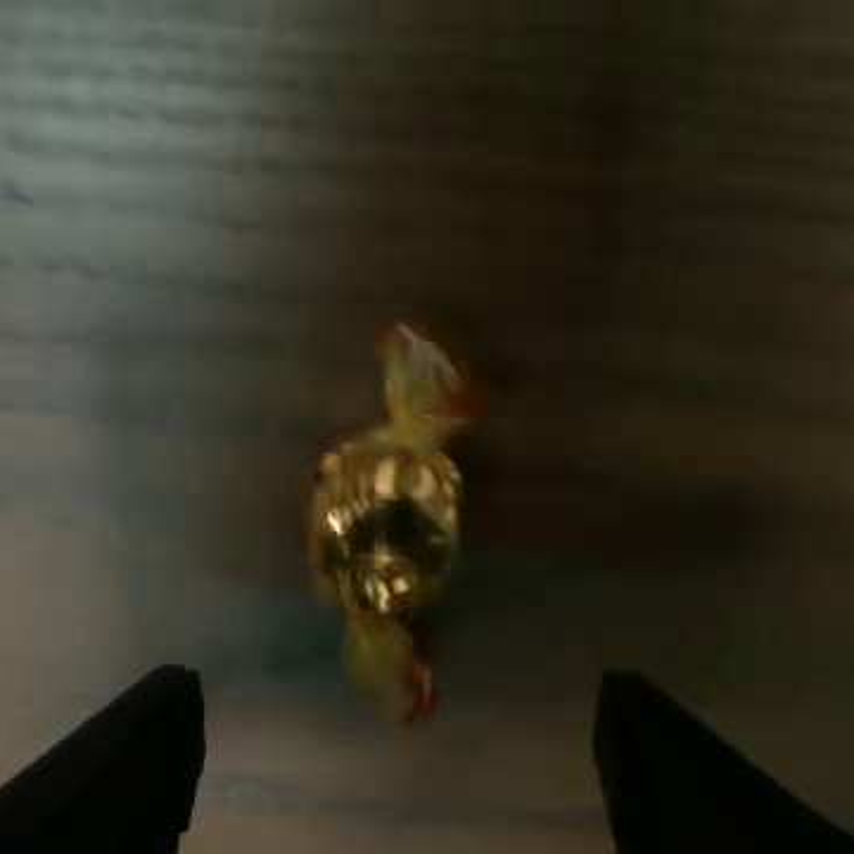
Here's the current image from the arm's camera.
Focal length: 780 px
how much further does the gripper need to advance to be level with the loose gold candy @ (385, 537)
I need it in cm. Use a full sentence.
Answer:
In the pointing direction, the distance still to close between the jaws and the loose gold candy @ (385, 537) is 0.5cm.
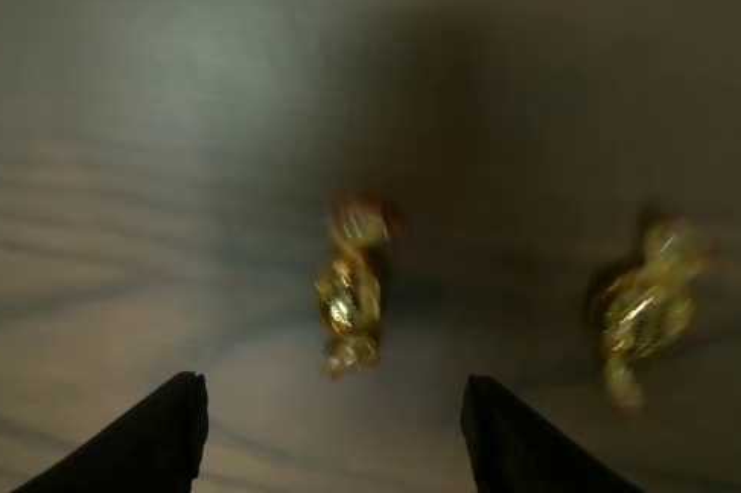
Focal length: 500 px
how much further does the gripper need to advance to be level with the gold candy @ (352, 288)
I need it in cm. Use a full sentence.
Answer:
In the pointing direction, the distance still to close between the jaws and the gold candy @ (352, 288) is 4.7cm.
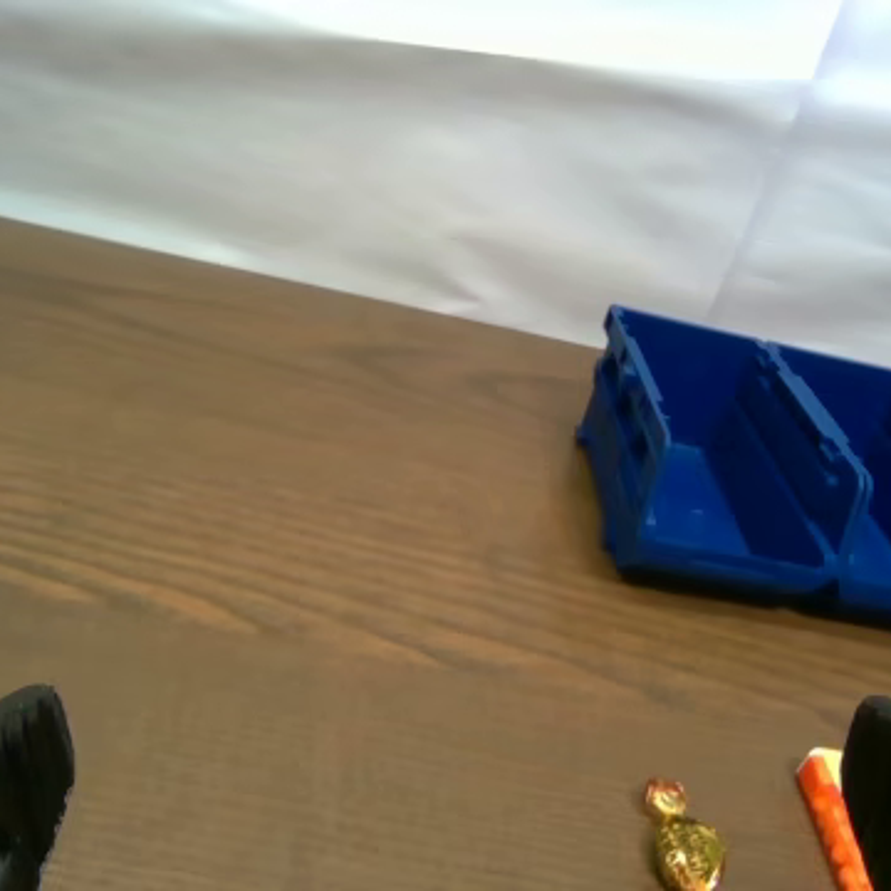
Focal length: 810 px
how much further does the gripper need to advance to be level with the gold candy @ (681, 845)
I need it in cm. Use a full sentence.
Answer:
In the pointing direction, the distance still to close between the jaws and the gold candy @ (681, 845) is 11.5cm.
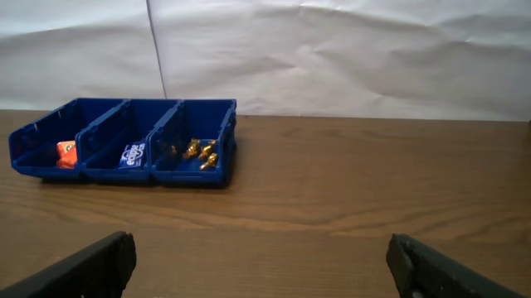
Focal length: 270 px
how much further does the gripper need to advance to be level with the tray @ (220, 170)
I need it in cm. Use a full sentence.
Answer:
In the pointing direction, the distance still to close between the jaws and the tray @ (220, 170) is 24.1cm.
